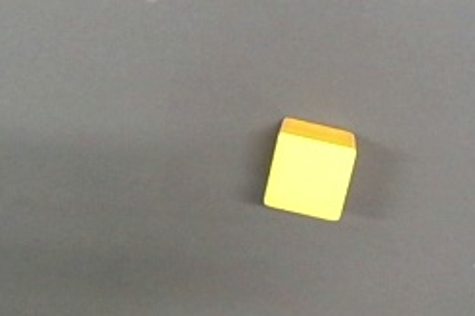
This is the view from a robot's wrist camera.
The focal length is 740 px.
Input: Quick check: width of the block located at (311, 169) (mm)?
Output: 53 mm
Input: Estimate the camera's range to the block located at (311, 169). Give it in mm.
Output: 470 mm
